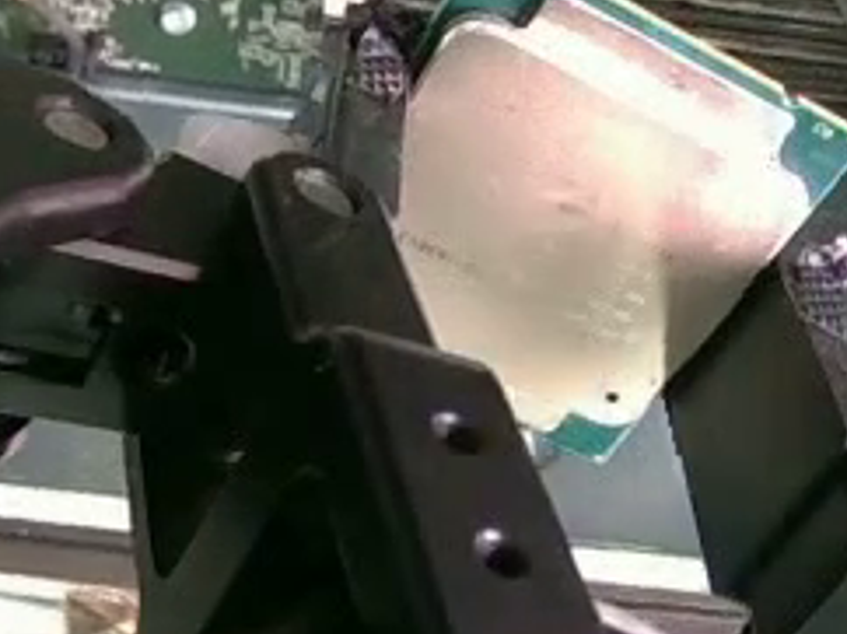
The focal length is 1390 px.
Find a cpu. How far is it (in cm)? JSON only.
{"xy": [582, 197], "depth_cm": 14.7}
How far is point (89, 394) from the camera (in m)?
0.108
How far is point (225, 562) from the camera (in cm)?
9.8
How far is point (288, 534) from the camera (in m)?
0.093
